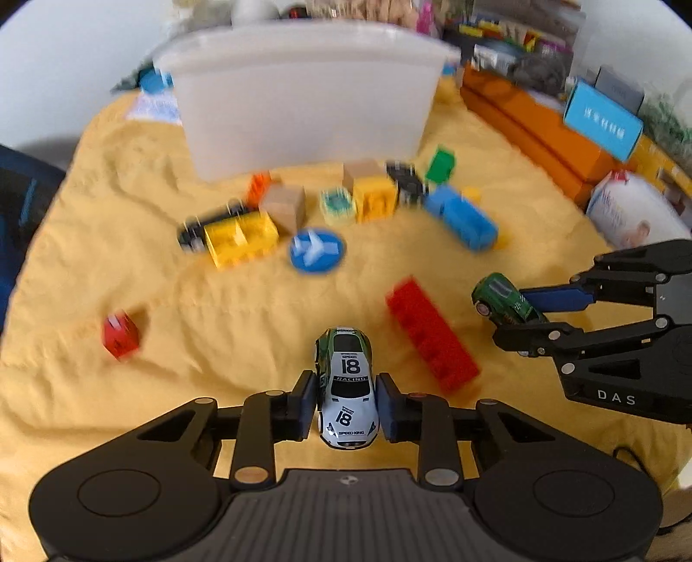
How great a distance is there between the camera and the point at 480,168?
338 millimetres

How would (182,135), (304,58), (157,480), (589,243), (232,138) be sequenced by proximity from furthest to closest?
(182,135) → (589,243) → (232,138) → (304,58) → (157,480)

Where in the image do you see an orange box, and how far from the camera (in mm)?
(532, 126), 350 mm

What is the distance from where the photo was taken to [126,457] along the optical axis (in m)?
0.056

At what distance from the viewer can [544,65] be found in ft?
1.085

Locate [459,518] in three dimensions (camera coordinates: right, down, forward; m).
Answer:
(0.021, 0.039, 0.047)

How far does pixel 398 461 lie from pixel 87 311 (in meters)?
0.237

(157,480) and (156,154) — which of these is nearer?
(157,480)

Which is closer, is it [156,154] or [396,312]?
[396,312]

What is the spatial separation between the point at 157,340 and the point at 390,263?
0.575 feet

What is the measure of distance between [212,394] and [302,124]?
239mm

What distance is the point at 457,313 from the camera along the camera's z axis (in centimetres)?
21.8

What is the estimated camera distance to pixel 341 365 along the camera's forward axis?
0.477 feet

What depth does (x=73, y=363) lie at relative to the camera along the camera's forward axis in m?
0.160

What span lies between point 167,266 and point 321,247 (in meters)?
0.119

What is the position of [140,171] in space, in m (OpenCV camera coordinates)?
(-0.221, -0.147, 0.272)

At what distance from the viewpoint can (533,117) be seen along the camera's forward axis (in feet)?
1.119

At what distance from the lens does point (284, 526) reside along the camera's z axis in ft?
0.151
